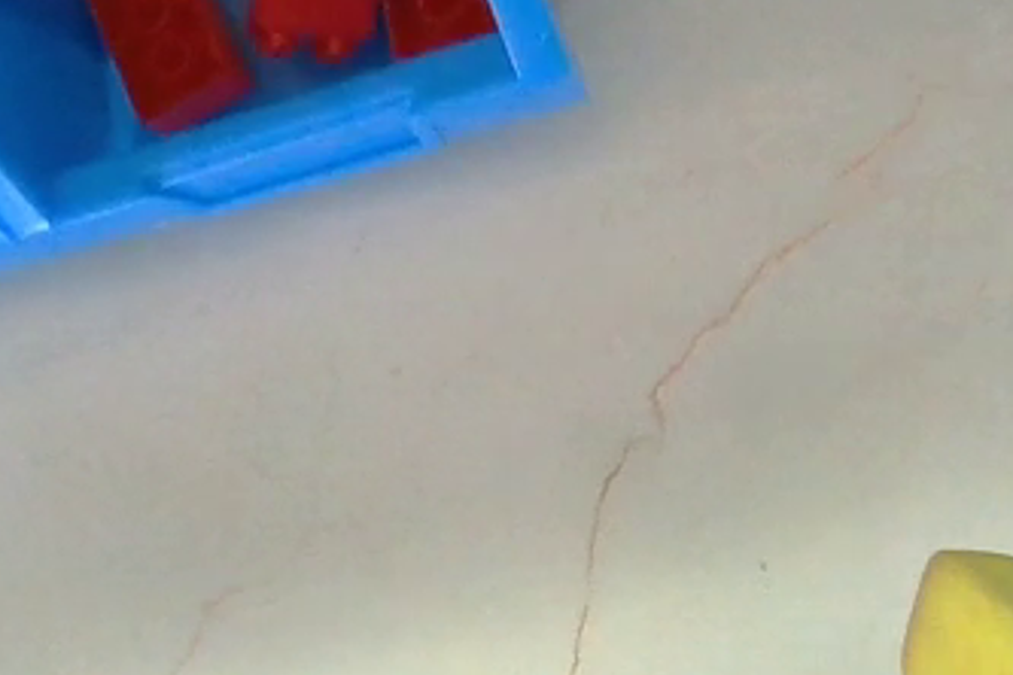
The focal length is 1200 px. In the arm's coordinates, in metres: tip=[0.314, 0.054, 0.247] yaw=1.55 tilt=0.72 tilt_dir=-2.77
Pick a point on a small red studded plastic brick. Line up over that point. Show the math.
Small red studded plastic brick: at (168, 34)
Going straight down, the gripper lands at: (630, 472)
Offset right in the picture ≈ -0.125 m
Offset up in the picture ≈ 0.121 m
Picture right, in the arm's axes = (cos(yaw), sin(yaw)) = (cos(1.55), sin(1.55)) = (0.021, 1.000)
Picture up, in the arm's axes = (-sin(yaw), cos(yaw)) = (-1.000, 0.021)
Move = offset right · picture right + offset up · picture up = -0.125 · (0.021, 1.000) + 0.121 · (-1.000, 0.021) = (-0.124, -0.122) m
Target = tip + move = (0.314, 0.054) + (-0.124, -0.122) = (0.190, -0.068) m
Distance to move = √((-0.124)² + (-0.122)²) = 0.174 m
Lined up before moving (within 0.02 m)? 0.174 ≥ 0.02, so no
